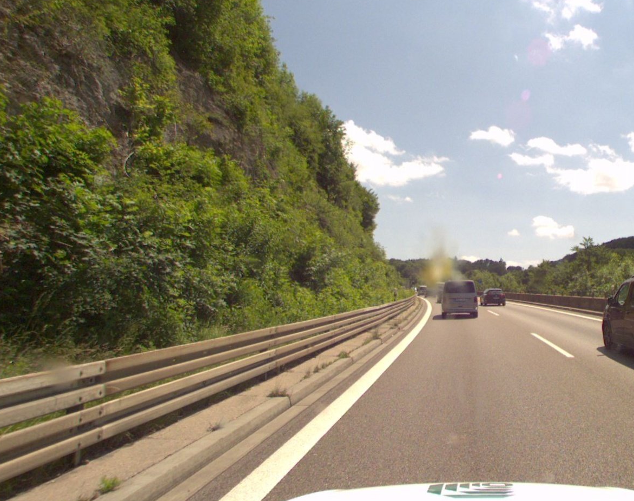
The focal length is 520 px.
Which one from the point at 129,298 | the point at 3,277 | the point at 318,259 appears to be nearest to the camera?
the point at 3,277

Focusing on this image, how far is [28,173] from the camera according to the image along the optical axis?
35.0ft

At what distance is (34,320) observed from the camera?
29.2ft

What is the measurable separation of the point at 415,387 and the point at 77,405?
467 cm

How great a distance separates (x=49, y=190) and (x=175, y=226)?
214 centimetres

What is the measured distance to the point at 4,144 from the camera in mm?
10736

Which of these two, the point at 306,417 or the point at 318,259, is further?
the point at 318,259

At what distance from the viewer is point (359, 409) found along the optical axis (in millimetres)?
6664

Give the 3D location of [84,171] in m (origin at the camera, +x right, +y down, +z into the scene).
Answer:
(-3.78, -1.31, 10.70)

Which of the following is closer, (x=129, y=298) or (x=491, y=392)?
(x=491, y=392)

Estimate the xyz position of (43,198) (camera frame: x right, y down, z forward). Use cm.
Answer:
(-451, -85, 1095)

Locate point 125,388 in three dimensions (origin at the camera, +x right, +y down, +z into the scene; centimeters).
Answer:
(-156, 121, 514)

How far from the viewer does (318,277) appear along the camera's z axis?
18084 millimetres

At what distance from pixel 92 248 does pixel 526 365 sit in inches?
305

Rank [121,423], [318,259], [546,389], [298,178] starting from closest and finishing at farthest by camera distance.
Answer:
[121,423] → [546,389] → [318,259] → [298,178]

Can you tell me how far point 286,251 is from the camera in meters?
17.9

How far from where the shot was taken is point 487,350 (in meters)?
12.0

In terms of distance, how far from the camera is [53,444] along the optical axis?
14.7 feet

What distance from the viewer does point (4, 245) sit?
31.0ft

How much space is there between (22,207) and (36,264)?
1.78 meters

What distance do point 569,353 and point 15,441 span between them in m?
10.0

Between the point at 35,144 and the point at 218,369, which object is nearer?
the point at 218,369

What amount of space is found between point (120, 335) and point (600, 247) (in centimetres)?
5591
